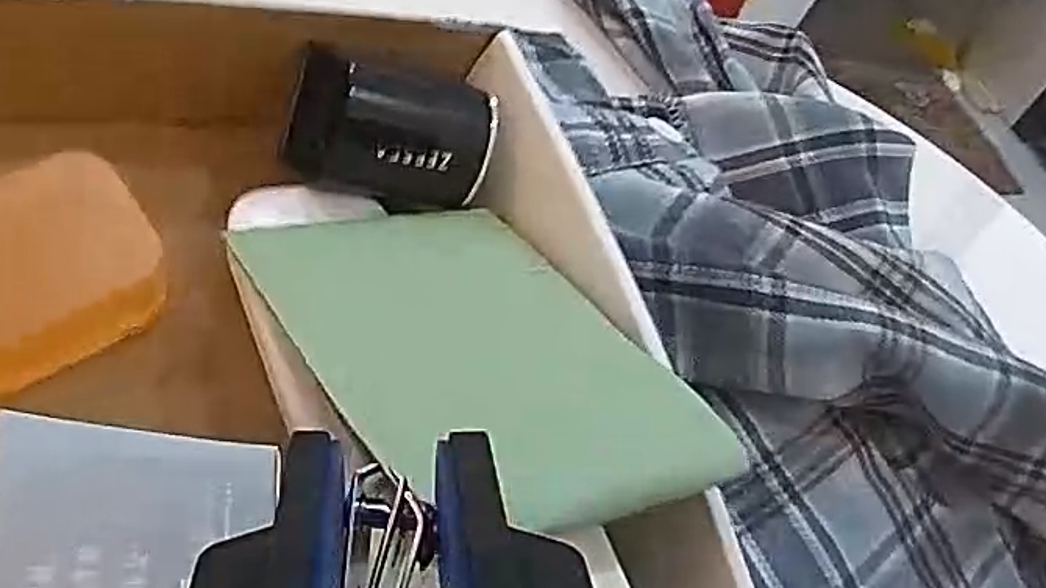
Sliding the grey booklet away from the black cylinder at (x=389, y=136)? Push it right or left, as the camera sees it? left
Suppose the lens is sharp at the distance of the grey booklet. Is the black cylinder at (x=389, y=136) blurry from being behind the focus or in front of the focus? behind the focus
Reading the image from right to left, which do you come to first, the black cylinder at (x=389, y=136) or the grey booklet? the black cylinder
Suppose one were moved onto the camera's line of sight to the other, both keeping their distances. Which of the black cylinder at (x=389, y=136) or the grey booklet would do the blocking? the grey booklet
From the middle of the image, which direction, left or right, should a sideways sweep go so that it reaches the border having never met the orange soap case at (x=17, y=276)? right
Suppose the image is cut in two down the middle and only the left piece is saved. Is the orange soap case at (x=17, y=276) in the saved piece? yes
